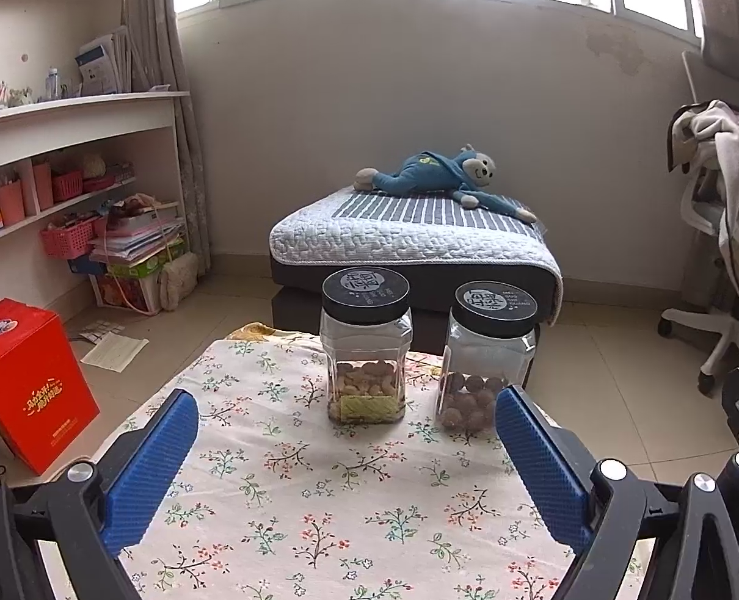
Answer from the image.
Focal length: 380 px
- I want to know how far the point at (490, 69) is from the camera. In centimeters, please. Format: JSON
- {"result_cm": 97.0}
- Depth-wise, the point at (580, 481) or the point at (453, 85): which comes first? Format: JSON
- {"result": "point at (580, 481)"}
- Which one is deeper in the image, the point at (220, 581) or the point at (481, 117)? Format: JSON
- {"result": "point at (481, 117)"}
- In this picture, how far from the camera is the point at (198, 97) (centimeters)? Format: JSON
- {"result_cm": 113.2}
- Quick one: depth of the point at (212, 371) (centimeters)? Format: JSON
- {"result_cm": 50.2}
